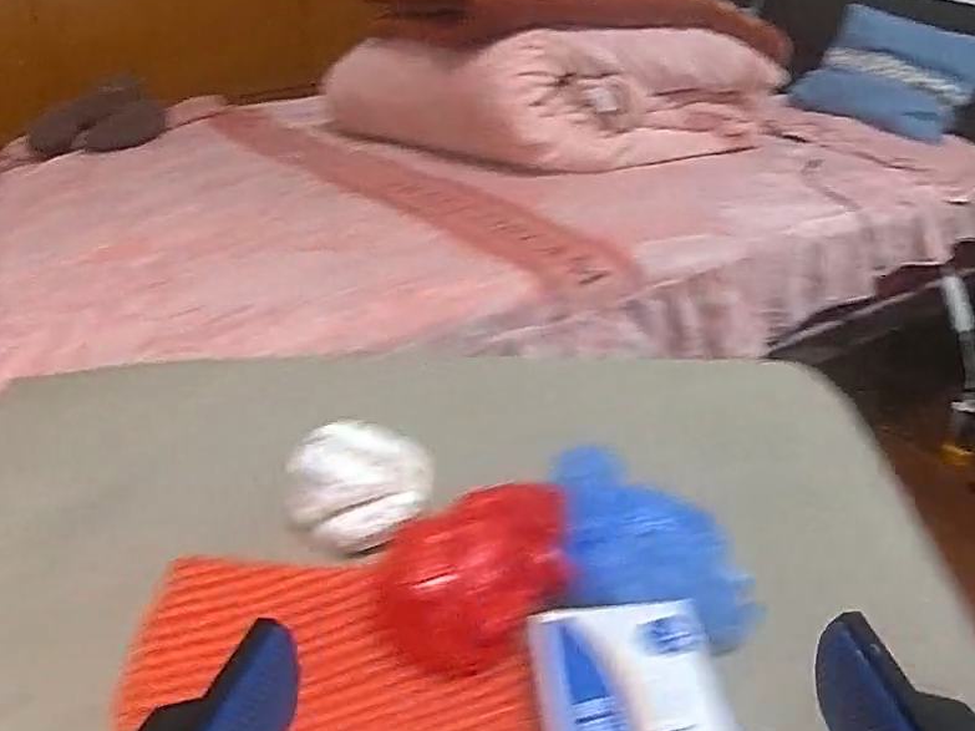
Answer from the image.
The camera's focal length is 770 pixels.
Quick one: the red bag @ <463, 577> narrower than 20 cm?
[1] No [2] Yes
2
Determine whether the red bag @ <463, 577> is down or up from the orange ribbed cloth @ <372, 711> in the image.
[1] down [2] up
2
